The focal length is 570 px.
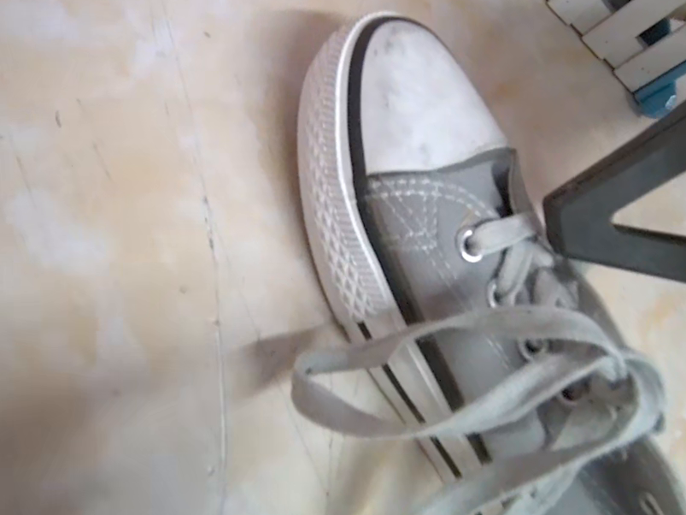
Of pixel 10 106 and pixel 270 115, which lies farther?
pixel 270 115

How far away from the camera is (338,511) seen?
0.16 meters

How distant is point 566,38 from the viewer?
0.33 metres

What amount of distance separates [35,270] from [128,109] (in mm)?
50

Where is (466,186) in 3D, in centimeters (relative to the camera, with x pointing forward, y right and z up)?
(16.6, 3.6, 1.9)

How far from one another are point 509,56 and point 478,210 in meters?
0.15

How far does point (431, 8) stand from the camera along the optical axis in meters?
0.26

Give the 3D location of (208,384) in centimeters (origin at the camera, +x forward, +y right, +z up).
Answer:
(14.8, -3.4, -3.0)

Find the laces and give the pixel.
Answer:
[454, 417]

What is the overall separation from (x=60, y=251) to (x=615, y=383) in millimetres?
139

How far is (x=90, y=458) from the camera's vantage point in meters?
0.13

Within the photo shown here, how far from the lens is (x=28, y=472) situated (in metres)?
0.12

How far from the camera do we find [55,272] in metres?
0.14

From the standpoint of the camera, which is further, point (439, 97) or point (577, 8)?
point (577, 8)

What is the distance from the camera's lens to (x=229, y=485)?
0.14 meters

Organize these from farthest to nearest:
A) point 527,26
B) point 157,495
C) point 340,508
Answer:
point 527,26 > point 340,508 > point 157,495

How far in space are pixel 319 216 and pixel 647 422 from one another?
0.10 metres

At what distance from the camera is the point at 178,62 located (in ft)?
0.57
